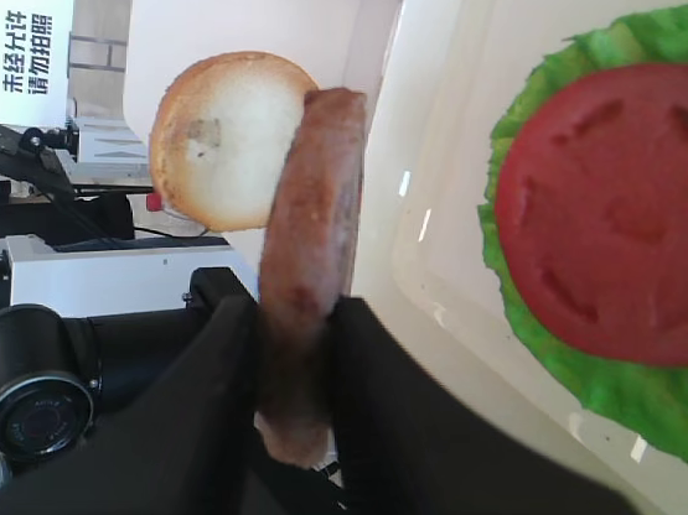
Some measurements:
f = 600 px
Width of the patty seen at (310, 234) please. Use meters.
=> Just about 0.017 m.
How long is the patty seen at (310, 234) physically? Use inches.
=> Best guess, 3.0 in.
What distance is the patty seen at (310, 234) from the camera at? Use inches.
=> 4.3 in, roughly.
